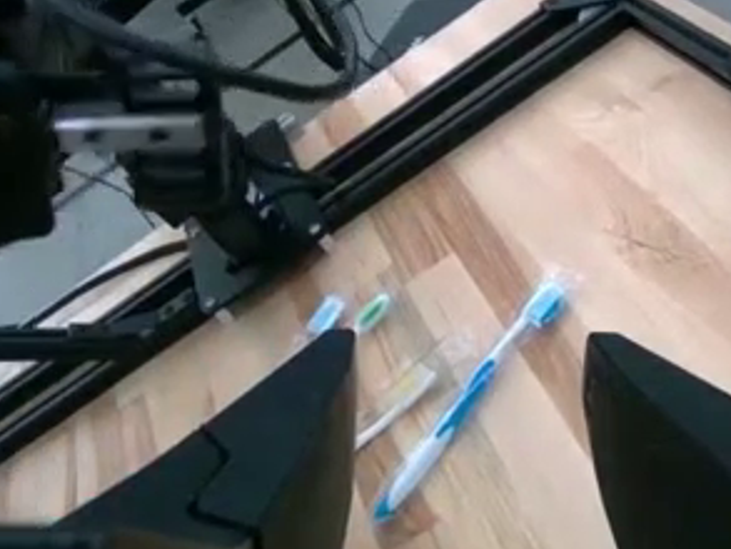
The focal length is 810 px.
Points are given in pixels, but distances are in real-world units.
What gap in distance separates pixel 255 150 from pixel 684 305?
1.393 feet

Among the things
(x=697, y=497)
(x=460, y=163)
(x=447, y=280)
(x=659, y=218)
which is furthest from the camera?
(x=460, y=163)

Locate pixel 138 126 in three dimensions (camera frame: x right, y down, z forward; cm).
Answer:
(-7.2, -4.8, 25.8)

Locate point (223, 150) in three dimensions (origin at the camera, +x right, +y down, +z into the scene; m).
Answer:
(-0.047, -0.041, 0.269)

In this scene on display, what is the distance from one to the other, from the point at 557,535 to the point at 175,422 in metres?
0.33

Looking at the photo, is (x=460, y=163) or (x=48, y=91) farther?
(x=460, y=163)

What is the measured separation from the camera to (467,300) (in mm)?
561

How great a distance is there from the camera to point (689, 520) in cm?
7.5

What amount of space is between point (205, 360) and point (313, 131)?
10.36 inches

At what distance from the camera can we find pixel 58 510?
0.65m

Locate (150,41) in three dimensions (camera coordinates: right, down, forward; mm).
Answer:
(-65, -71, 245)

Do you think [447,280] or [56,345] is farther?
[56,345]

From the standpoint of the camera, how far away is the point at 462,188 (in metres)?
0.64

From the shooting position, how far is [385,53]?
6.734 feet

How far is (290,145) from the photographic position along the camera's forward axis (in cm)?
79.5

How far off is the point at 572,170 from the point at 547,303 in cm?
12.4

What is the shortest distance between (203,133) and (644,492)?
0.681 ft

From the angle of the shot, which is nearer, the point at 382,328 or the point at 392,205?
the point at 382,328

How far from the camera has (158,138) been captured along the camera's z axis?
262mm

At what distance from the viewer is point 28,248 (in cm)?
289.0

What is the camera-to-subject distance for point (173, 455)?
0.238ft

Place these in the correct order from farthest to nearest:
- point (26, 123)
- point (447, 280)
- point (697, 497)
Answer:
point (447, 280) → point (26, 123) → point (697, 497)

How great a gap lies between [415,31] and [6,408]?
5.174ft
